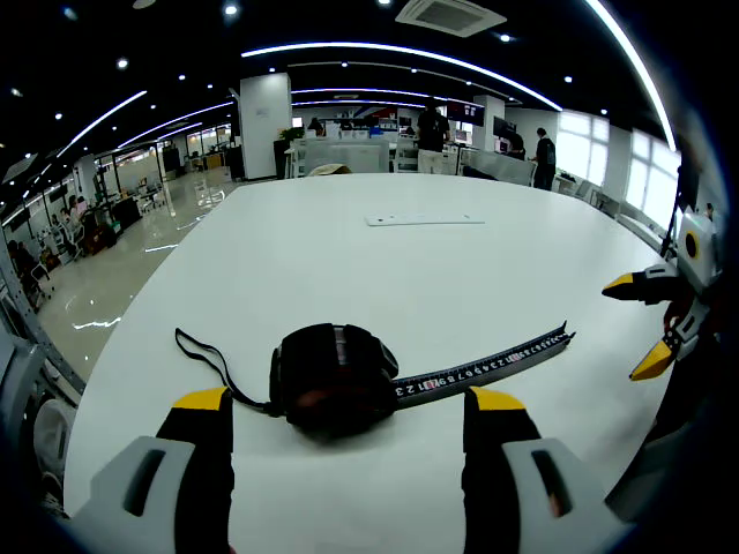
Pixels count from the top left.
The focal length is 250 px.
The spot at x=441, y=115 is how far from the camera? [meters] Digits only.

2.4

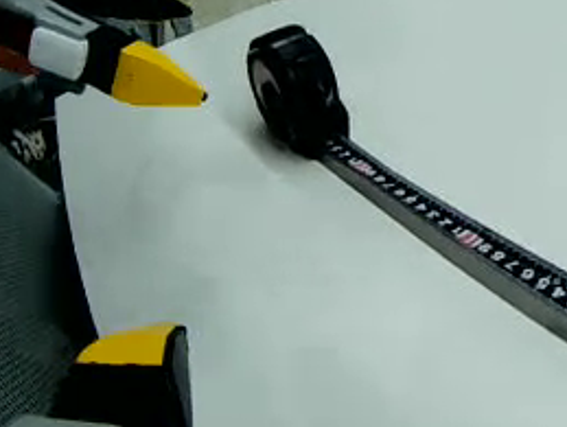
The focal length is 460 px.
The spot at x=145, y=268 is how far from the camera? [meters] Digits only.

0.3

